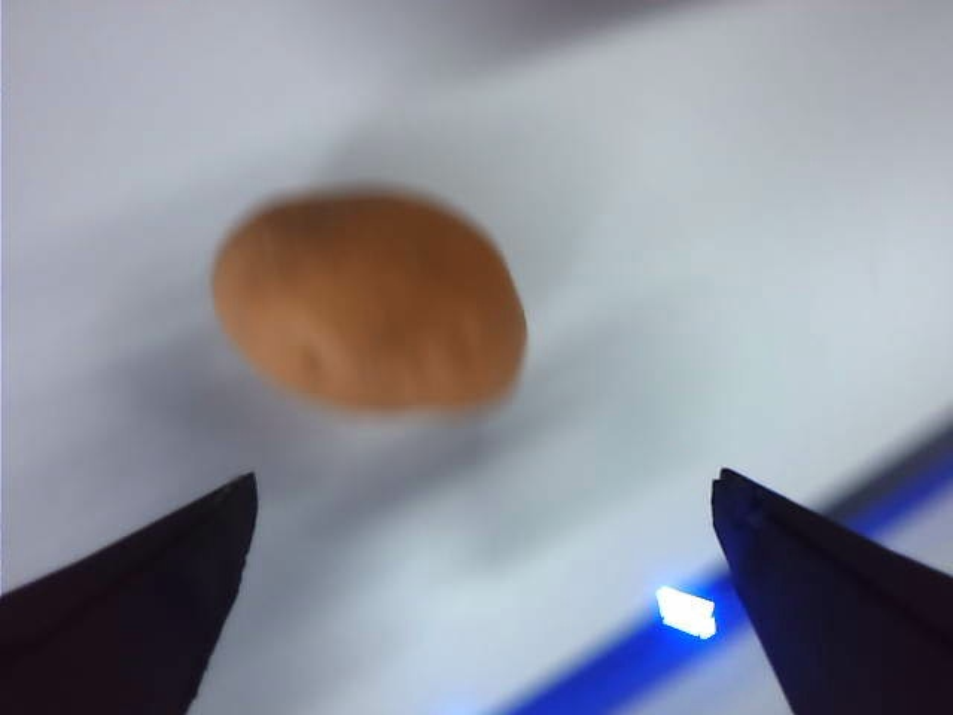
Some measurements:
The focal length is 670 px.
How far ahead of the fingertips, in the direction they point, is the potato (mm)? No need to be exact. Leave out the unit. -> 48
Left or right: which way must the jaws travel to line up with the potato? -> left
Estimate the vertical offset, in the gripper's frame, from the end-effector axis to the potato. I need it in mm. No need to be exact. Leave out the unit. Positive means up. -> 26
